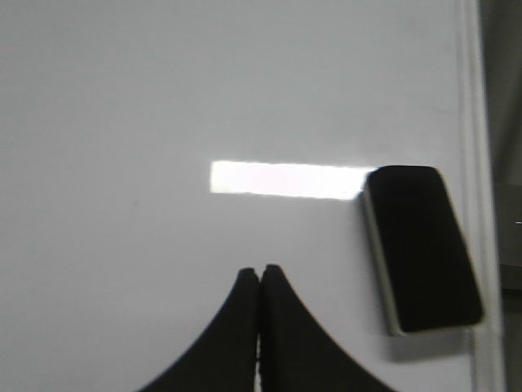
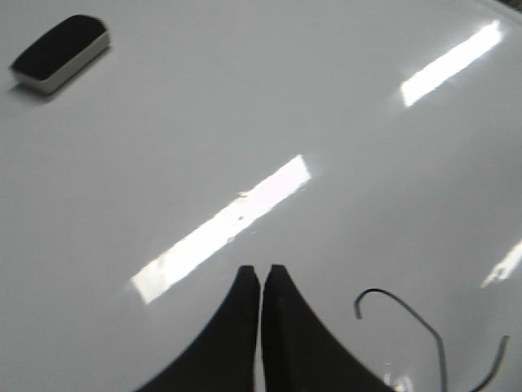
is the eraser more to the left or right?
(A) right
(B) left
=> B
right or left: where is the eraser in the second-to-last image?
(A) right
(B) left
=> A
